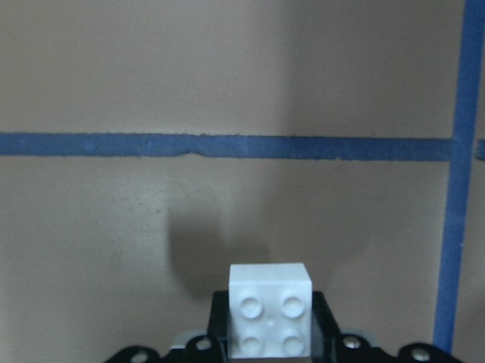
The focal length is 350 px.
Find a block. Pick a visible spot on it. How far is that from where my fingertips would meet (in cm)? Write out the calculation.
Where the fingertips would meet: pixel (271, 308), depth ≈ 16.0 cm
Block: pixel (270, 294), depth ≈ 13.5 cm
Forward = object depth − fingertip depth = 13.5 − 16.0 = -2.5 cm
Right of the fingertips ≈ -0.3 cm
Down from the fingertips ≈ -1.4 cm
Total distance = √(forward² + right² + down²) = √((-2.5)² + (-0.3)² + (-1.4)²) = 2.9 cm
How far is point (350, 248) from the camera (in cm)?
16.5
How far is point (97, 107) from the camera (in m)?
0.156
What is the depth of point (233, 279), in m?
0.138
